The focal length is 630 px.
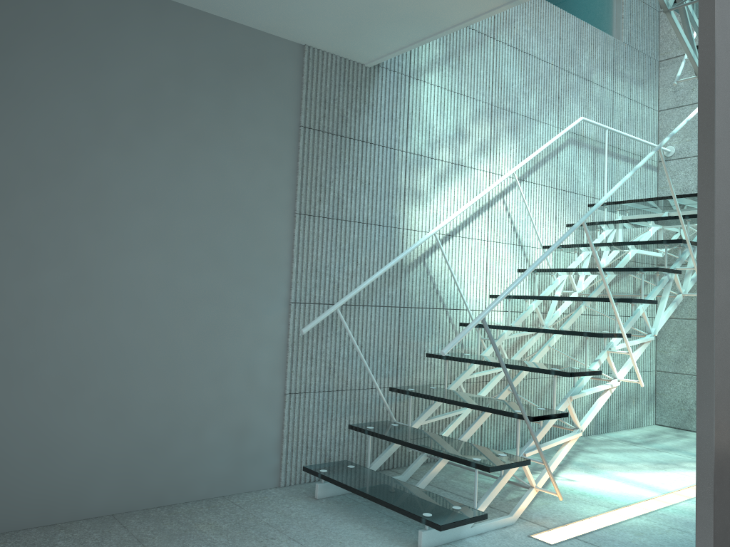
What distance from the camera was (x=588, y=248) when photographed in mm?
3638

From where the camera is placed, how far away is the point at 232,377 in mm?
2653

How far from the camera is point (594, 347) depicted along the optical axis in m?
4.31

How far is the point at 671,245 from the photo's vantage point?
3290 mm

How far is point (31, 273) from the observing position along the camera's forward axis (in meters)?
2.20

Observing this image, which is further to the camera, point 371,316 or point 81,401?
point 371,316

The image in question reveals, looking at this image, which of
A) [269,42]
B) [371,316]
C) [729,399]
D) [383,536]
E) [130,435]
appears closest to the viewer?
[729,399]

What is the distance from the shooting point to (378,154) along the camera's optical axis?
3.18 metres

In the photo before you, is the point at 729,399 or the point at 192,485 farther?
the point at 192,485

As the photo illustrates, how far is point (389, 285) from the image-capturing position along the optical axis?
10.5 feet

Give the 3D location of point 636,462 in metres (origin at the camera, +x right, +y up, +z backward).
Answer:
(1.52, -1.18, -3.54)

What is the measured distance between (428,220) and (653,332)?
4.11 ft

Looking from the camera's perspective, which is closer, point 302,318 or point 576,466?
point 302,318

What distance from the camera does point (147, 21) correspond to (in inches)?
97.7

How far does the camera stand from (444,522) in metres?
2.10

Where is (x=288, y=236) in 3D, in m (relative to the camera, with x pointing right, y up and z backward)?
(-0.35, 0.07, -2.85)

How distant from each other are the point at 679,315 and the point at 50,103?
14.3ft

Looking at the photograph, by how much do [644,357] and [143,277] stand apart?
148 inches

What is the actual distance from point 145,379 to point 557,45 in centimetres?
330

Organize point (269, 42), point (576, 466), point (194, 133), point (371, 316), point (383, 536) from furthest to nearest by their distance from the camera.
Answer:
point (576, 466) > point (371, 316) > point (269, 42) > point (194, 133) > point (383, 536)

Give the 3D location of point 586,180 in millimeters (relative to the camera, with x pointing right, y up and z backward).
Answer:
(1514, 487, -4322)

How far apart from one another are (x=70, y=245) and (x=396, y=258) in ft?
4.82

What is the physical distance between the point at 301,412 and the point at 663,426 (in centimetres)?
320
